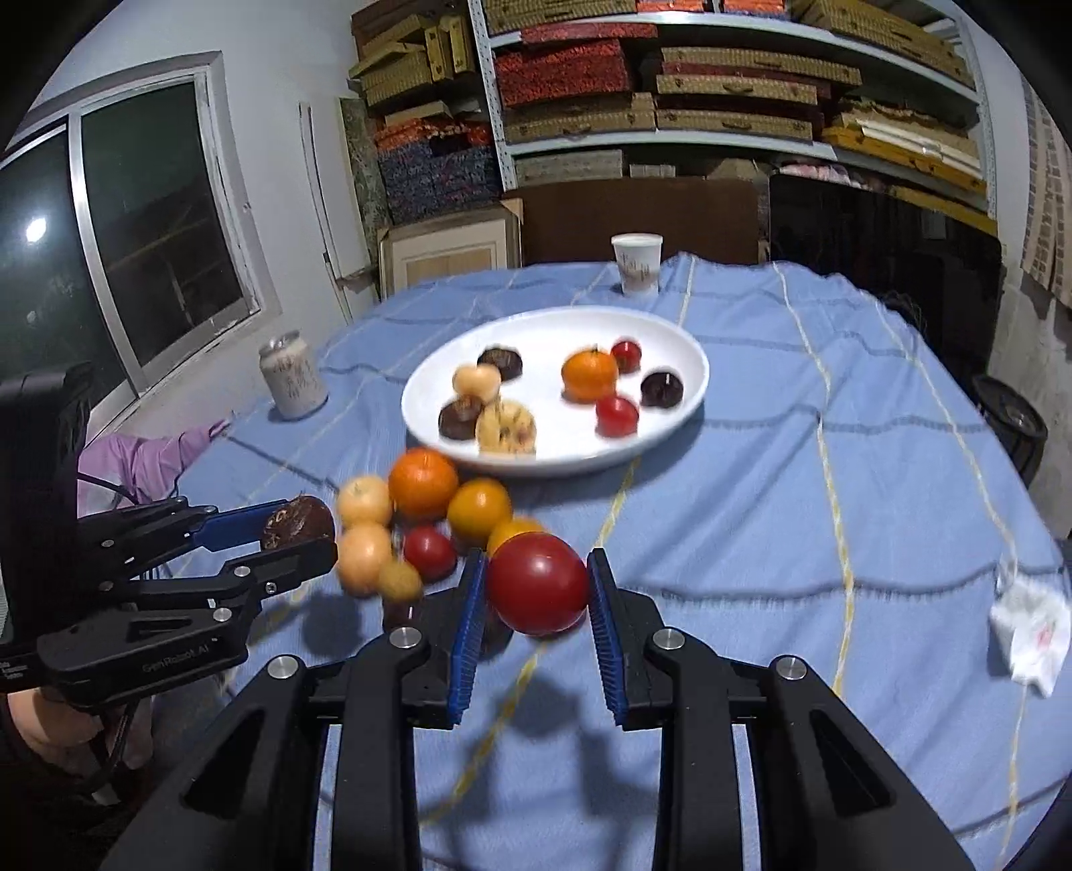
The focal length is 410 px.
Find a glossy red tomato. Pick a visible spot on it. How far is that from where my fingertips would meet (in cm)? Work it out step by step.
Where the fingertips would meet: at (542, 571), depth ~ 12.9 cm
Glossy red tomato: at (538, 583), depth ~ 11.0 cm
Ahead = object depth - fingertip depth = 11.0 - 12.9 = -1.9 cm
Right of the fingertips ~ -0.1 cm
Down from the fingertips ~ -0.2 cm
Distance = sqrt(ahead**2 + right**2 + down**2) = sqrt((-1.9)**2 + (-0.1)**2 + (-0.2)**2) = 1.9 cm
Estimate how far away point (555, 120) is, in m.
1.058
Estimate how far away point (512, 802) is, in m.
0.126
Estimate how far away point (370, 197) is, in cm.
142.4
